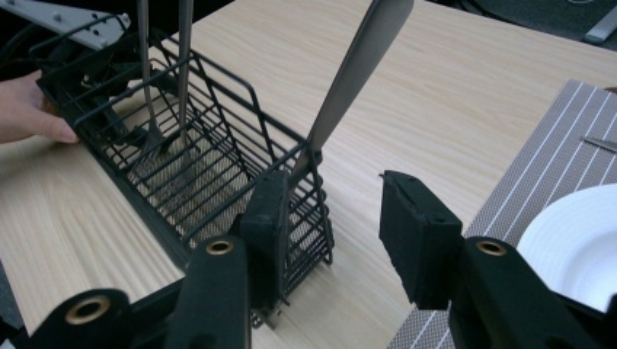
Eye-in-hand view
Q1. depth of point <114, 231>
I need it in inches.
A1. Roughly 11.6 in from the viewpoint.

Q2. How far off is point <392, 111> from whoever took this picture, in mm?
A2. Around 342 mm.

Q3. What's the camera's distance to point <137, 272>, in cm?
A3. Maybe 26.7 cm.

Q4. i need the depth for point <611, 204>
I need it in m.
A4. Looks like 0.215 m.

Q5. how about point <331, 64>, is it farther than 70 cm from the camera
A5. no

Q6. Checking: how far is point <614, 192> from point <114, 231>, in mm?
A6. My estimate is 403 mm.

